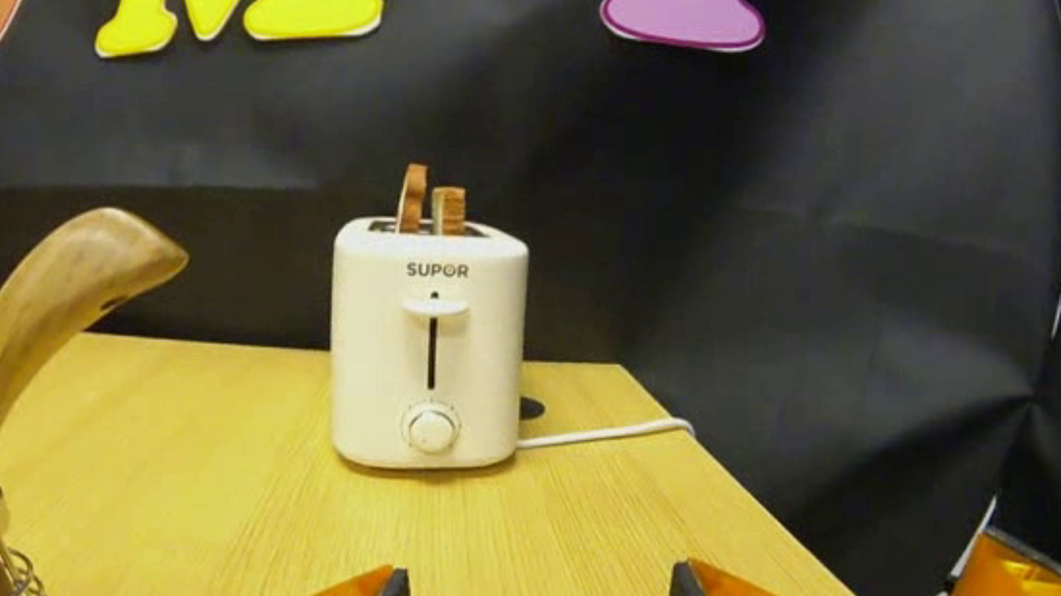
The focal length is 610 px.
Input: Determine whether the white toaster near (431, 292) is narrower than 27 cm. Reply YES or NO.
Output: YES
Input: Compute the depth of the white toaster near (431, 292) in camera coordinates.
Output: 0.342 m
